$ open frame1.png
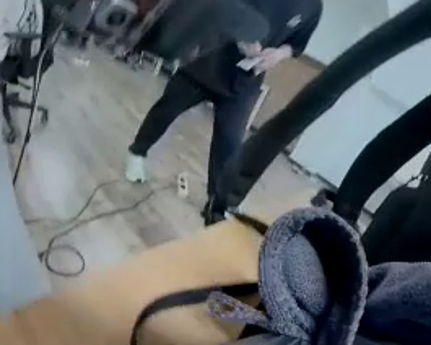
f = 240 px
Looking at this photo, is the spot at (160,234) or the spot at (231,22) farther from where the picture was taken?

the spot at (160,234)

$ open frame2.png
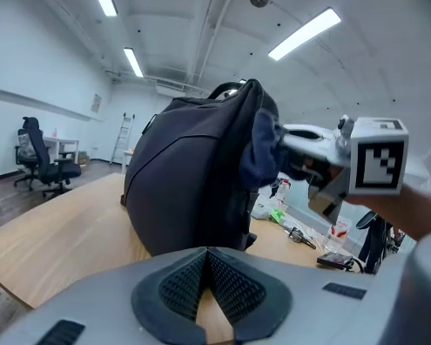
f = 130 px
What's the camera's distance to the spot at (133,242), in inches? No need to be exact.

about 10in

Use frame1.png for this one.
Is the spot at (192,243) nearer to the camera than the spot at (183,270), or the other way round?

the spot at (183,270)

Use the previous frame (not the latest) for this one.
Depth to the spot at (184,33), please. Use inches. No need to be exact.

about 9in

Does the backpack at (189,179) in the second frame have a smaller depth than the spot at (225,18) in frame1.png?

yes

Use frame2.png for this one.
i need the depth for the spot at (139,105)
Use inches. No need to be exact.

about 159in

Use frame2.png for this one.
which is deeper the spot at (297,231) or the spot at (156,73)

the spot at (156,73)

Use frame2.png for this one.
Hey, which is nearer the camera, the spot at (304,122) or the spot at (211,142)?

the spot at (211,142)

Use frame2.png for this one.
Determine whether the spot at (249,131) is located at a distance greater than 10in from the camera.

no

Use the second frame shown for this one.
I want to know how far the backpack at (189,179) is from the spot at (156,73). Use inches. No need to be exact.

about 204in

